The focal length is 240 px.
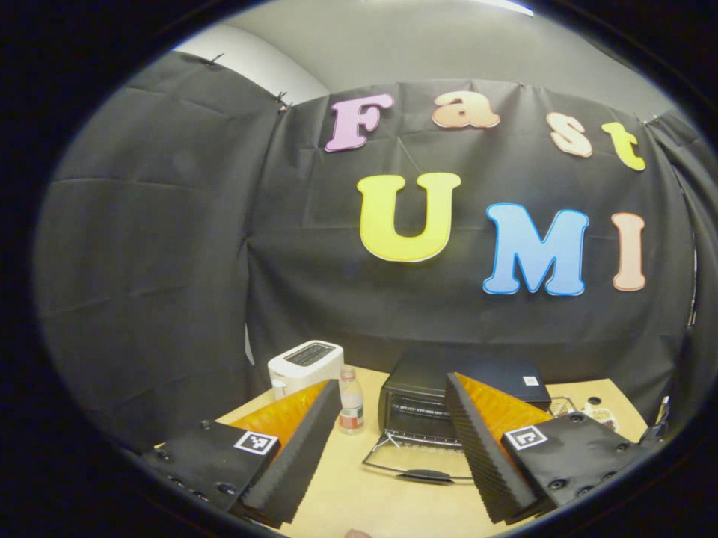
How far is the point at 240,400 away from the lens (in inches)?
34.25

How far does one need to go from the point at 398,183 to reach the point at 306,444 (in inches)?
31.52

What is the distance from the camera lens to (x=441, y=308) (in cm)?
72.0

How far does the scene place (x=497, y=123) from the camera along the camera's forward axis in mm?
580

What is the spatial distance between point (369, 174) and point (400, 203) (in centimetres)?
17.4

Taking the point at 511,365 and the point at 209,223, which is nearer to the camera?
the point at 511,365

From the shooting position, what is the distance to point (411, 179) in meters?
0.740

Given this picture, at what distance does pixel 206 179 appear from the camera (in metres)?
0.774

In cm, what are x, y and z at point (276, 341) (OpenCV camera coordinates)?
(-38.6, 36.9, 100.6)

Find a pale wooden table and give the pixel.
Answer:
(393,508)

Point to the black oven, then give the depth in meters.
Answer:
[427, 381], 0.425 meters

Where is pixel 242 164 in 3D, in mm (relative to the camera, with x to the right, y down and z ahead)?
(-550, -545, 913)

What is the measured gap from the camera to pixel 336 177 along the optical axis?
33.67 inches

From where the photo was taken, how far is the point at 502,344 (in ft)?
2.084

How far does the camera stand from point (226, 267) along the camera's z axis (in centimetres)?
89.1

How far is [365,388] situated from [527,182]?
92.0 centimetres

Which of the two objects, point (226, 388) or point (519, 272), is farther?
point (226, 388)

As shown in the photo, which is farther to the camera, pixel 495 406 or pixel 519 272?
pixel 519 272

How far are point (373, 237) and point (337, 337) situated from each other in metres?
0.445
